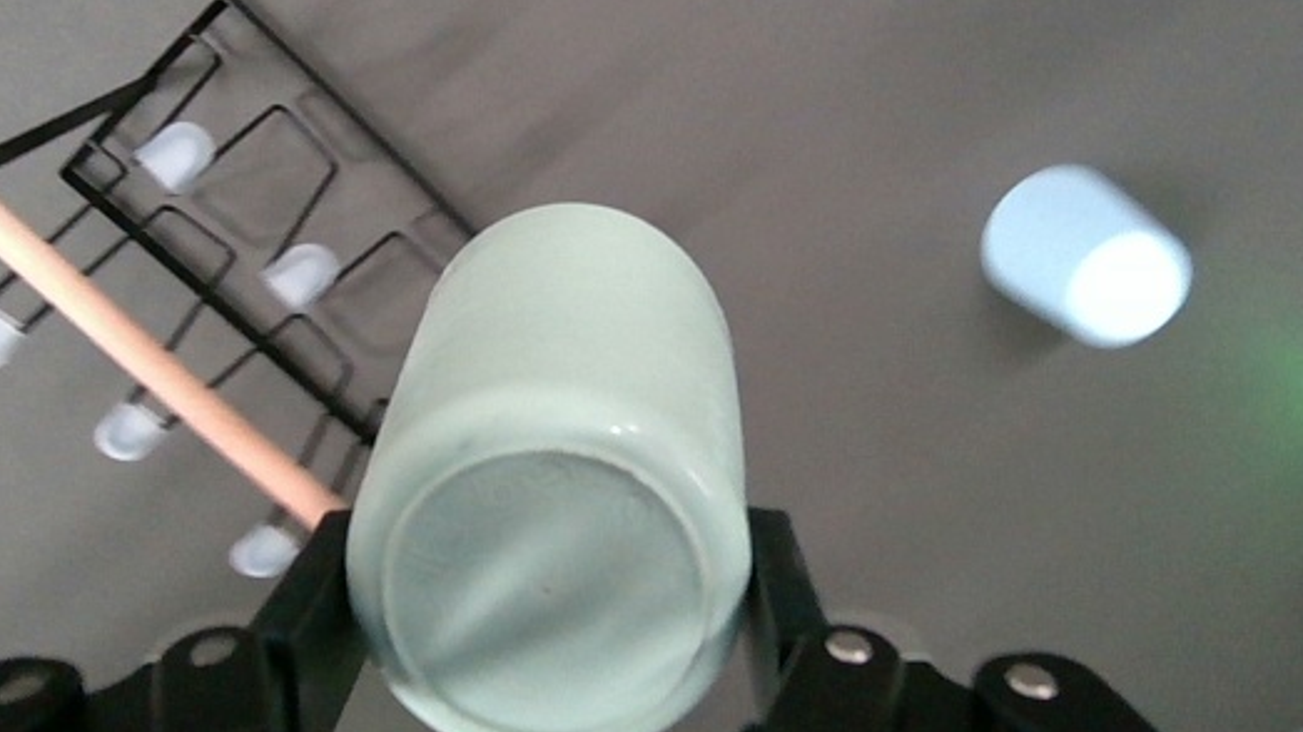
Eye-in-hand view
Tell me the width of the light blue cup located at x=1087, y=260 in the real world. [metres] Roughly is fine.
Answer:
around 0.10 m
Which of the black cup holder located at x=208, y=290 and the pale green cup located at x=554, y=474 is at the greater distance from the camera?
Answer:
the black cup holder
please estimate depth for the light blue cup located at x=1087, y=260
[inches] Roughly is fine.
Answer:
around 18 in
